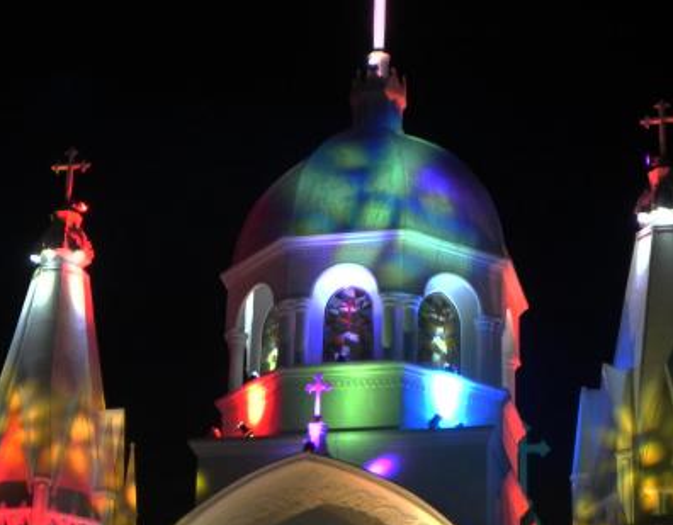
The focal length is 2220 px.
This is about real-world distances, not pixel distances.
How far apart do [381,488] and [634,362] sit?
4838mm

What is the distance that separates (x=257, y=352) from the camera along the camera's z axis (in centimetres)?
4066

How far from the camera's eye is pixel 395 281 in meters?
39.1

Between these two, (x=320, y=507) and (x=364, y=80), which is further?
(x=364, y=80)

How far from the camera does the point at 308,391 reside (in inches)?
1491

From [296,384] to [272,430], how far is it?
3.00 ft

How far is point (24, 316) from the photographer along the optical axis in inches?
1551

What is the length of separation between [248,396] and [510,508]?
201 inches

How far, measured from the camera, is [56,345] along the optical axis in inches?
1523

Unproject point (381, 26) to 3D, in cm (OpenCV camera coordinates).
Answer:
(85, -446, 4216)

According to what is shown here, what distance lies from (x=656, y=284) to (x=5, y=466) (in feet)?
37.3

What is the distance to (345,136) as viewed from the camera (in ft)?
137

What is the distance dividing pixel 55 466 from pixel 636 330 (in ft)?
32.7

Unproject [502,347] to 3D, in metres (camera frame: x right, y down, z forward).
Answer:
(3.00, 1.54, 40.25)

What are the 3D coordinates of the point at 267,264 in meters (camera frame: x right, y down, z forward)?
(-1.25, 0.03, 40.50)

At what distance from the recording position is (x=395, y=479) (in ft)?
121

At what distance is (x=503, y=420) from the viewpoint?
39.5m

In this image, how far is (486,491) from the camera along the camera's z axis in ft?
120

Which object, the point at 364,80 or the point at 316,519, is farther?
the point at 364,80

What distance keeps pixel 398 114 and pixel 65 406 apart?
900 centimetres
